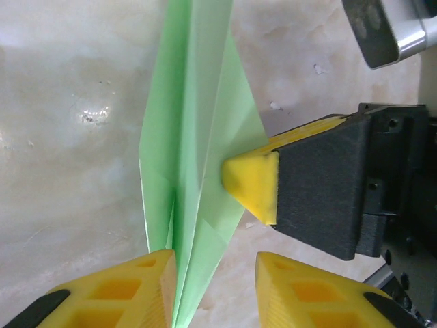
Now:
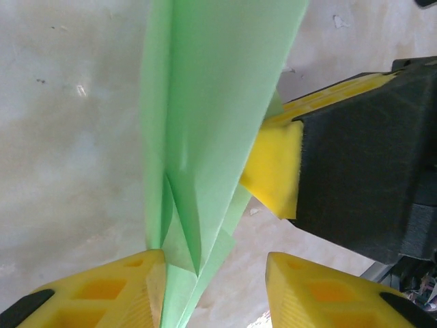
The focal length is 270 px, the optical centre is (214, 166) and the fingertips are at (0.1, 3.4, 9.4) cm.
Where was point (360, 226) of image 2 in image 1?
[324, 229]
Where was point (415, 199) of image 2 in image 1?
[363, 210]
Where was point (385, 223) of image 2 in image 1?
[341, 227]
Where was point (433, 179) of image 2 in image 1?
[376, 195]
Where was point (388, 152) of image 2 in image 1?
[339, 175]
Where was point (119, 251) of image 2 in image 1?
[136, 252]
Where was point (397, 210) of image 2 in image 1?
[349, 217]
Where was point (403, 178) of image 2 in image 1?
[351, 193]
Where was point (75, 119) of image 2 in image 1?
[110, 146]
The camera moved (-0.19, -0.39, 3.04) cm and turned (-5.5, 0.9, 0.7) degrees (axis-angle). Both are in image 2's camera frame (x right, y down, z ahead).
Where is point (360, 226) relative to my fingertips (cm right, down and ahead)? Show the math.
Same point in image 1: (324, 229)
Lens distortion: small
Without the rotation = (324, 229) rotated by (5.5, -0.9, -0.7) degrees = (318, 201)
Parallax in x = 318 − 360 = -42 px
Pixels from centre = 318 − 214 = 104 px
Depth = (focal length × move right − pixels from centre × move ahead) / parallax = (270 × (-0.19) − 104 × 3.04) / (-42) = (-51.3 − 316.16) / (-42) = -367.46 / (-42) = 8.7 cm
Right of the camera = (x − centre x) × depth / focal length = (360 − 214) × 8.7 / 270 = 4.7 cm
Down from the camera = (y − centre y) × depth / focal length = (226 − 166) × 8.7 / 270 = 1.9 cm
Offset = (right, down, depth) − fingertips = (4.7, 1.9, 8.7) − (0.1, 3.4, 9.4) = (4.6, -1.5, -0.7) cm
If I closed now, would that point be between the fingertips? maybe
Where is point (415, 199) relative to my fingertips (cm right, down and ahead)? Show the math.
Same point in image 1: (363, 210)
Lens distortion: small
Without the rotation = (363, 210) rotated by (5.5, -0.9, -0.7) degrees = (356, 182)
Parallax in x = 356 − 415 = -59 px
Pixels from centre = 356 − 214 = 142 px
Depth = (focal length × move right − pixels from centre × move ahead) / parallax = (270 × (-0.19) − 142 × 3.04) / (-59) = (-51.3 − 431.68) / (-59) = -482.98 / (-59) = 8.2 cm
Right of the camera = (x − centre x) × depth / focal length = (415 − 214) × 8.2 / 270 = 6.1 cm
Down from the camera = (y − centre y) × depth / focal length = (199 − 166) × 8.2 / 270 = 1.0 cm
Offset = (right, down, depth) − fingertips = (6.1, 1.0, 8.2) − (0.1, 3.4, 9.4) = (6.0, -2.4, -1.2) cm
If I closed now, would that point be between the fingertips? no
